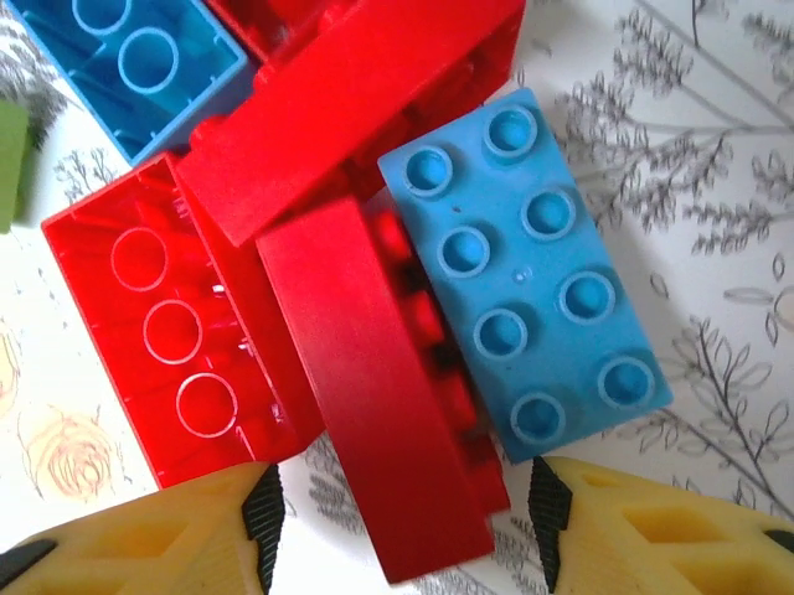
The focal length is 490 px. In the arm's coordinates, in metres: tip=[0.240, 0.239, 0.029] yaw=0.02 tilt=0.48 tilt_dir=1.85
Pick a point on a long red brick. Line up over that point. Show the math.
Long red brick: pixel (372, 409)
Going straight down, the gripper lands at: (406, 481)
Error right in the image ≈ -0.005 m
Error up in the image ≈ 0.016 m
Image right, in the arm's axes = (cos(yaw), sin(yaw)) = (cos(0.02), sin(0.02)) = (1.000, 0.020)
Image up, in the arm's axes = (-sin(yaw), cos(yaw)) = (-0.020, 1.000)
Move = error right × image right + error up × image up = -0.005 × (1.000, 0.020) + 0.016 × (-0.020, 1.000) = (-0.005, 0.016) m
Goal = tip + move = (0.240, 0.239) + (-0.005, 0.016) = (0.235, 0.255) m
Distance to move = √((-0.005)² + 0.016²) = 0.017 m
Lined up before moving (within 0.02 m)? 0.017 < 0.02, so yes
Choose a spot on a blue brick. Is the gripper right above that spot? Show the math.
Blue brick: pixel (527, 279)
Going straight down, the gripper lands at: (406, 481)
Error right in the image ≈ 0.023 m
Error up in the image ≈ 0.039 m
Image right, in the arm's axes = (cos(yaw), sin(yaw)) = (cos(0.02), sin(0.02)) = (1.000, 0.020)
Image up, in the arm's axes = (-sin(yaw), cos(yaw)) = (-0.020, 1.000)
Move = error right × image right + error up × image up = 0.023 × (1.000, 0.020) + 0.039 × (-0.020, 1.000) = (0.022, 0.039) m
Goal = tip + move = (0.240, 0.239) + (0.022, 0.039) = (0.262, 0.278) m
Distance to move = √(0.022² + 0.039²) = 0.045 m
Lined up (within 0.02 m)? 0.045 ≥ 0.02, so no
